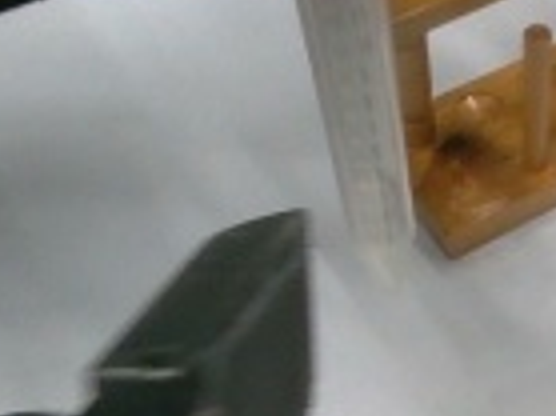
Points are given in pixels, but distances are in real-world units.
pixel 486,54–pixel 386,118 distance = 9.0 in
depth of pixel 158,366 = 2.9 in
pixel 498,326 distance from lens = 11.3 in
